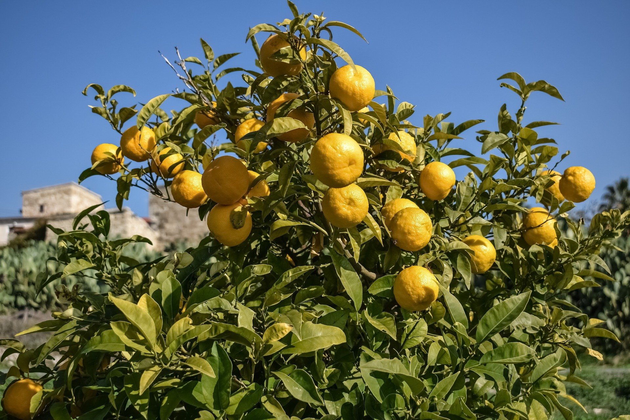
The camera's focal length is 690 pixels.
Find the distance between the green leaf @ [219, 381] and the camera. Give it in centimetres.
97.4 centimetres.

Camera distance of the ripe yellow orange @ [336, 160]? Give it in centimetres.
97.4 centimetres.

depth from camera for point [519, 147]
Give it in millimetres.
1117 millimetres.

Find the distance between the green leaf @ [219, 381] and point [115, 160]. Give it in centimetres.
40.3 centimetres.

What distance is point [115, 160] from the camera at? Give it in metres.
1.119 metres.

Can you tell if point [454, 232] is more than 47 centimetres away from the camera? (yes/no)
Yes.

